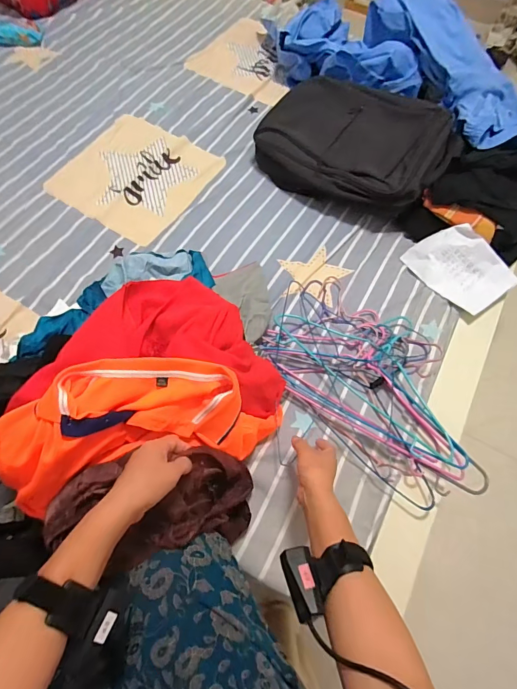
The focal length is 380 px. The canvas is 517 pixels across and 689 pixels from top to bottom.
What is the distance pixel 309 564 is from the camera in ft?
1.43

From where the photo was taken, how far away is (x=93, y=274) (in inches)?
32.26

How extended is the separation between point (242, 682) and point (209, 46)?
1534mm

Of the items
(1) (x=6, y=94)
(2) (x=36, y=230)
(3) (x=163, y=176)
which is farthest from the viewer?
(1) (x=6, y=94)

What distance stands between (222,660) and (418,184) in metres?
0.89

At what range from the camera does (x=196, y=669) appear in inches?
15.97

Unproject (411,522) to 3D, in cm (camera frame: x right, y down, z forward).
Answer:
(25.4, 29.7, 63.1)

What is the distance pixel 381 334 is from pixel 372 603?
0.49 metres

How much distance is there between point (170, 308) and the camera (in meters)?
0.60

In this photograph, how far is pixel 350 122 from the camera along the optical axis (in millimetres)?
949

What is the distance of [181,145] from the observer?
39.60 inches

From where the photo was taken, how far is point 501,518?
3.551ft

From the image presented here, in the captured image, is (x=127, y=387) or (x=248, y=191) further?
(x=248, y=191)

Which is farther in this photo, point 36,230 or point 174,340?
point 36,230

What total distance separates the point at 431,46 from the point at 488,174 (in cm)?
42.5

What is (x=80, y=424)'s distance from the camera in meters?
0.51

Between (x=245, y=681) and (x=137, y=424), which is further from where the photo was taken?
(x=137, y=424)

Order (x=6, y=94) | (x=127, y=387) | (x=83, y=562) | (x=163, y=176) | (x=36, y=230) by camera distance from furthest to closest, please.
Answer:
(x=6, y=94) > (x=163, y=176) > (x=36, y=230) > (x=127, y=387) > (x=83, y=562)

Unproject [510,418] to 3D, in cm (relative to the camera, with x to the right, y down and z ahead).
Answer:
(77.7, 22.9, 116.8)

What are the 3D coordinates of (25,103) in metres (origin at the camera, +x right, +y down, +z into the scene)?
(-0.641, -0.661, 1.040)

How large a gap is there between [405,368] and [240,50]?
110.6 centimetres

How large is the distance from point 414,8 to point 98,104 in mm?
883

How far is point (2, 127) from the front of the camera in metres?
0.99
